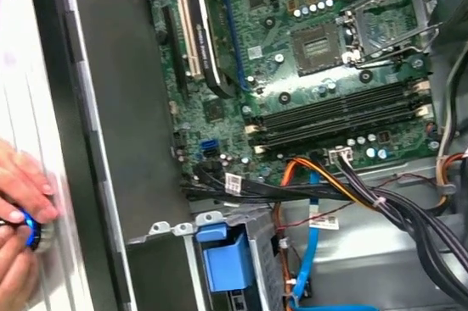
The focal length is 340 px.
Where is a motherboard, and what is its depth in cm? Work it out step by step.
Pixel: (278, 75)
Edge pixels: (167, 92), (428, 63)
Size in pixels = √((428 - 167)² + (92 - 63)²) = 263 px
Actual size ≈ 24.9 cm
Distance = focal length × actual size / size in pixels = 340 × 24.9 / 263 = 32.2 cm
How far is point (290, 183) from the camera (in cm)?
28.7
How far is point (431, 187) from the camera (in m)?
0.30
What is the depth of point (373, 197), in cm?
25.2
